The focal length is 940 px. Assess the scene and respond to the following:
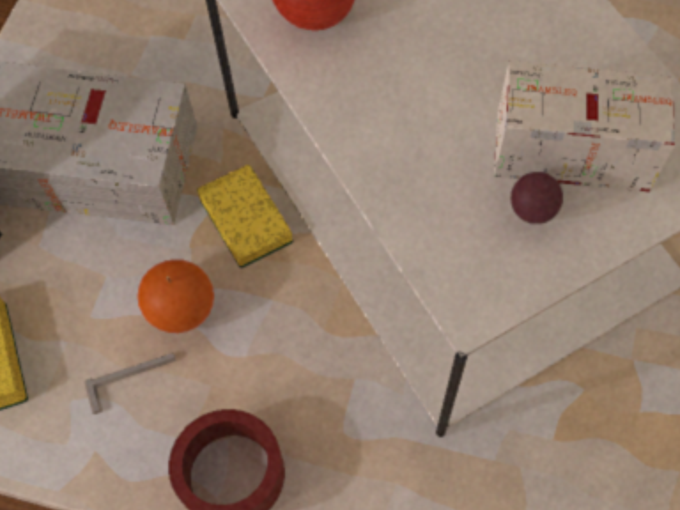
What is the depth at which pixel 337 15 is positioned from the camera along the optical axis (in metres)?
0.83

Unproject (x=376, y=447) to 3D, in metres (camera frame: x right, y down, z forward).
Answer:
(0.035, 0.186, 0.904)

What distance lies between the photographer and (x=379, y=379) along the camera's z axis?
93.5cm

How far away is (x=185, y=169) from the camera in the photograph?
1037 millimetres

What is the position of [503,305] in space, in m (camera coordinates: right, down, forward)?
(0.130, 0.040, 0.739)

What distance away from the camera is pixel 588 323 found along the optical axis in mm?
949

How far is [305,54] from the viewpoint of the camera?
85.3 cm

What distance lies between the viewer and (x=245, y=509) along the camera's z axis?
0.83m

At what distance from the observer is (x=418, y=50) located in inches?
33.58

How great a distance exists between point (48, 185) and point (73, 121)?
0.07 metres

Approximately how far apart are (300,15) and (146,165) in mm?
238

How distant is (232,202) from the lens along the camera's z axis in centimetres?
100.1

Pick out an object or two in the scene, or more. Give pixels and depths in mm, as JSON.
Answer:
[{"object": "hex key", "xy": [119, 376], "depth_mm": 935}, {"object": "sponge", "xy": [245, 216], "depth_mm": 993}, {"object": "ball", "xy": [537, 197], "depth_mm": 737}, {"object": "box", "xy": [66, 139], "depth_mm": 973}]
